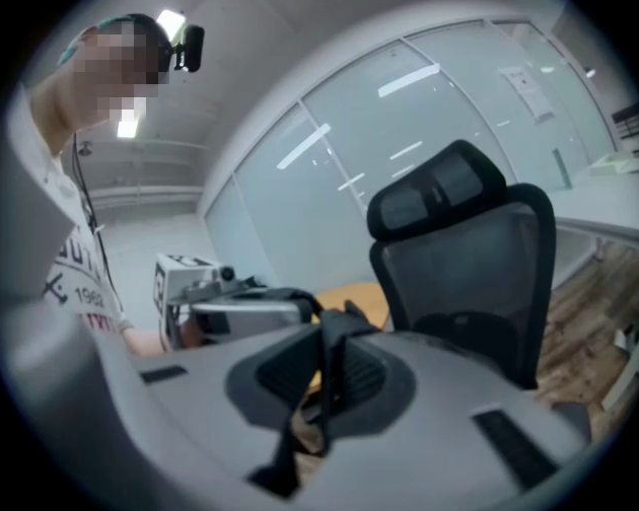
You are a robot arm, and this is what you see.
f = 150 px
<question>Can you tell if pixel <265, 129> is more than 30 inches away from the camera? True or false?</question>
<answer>True.</answer>
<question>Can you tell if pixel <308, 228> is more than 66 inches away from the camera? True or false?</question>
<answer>False.</answer>
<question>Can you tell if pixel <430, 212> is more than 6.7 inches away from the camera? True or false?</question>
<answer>True.</answer>
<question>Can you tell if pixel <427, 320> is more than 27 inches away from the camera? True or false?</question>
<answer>False.</answer>
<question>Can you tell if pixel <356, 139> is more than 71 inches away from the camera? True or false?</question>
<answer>False.</answer>
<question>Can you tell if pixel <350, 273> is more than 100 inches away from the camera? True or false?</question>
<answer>False.</answer>
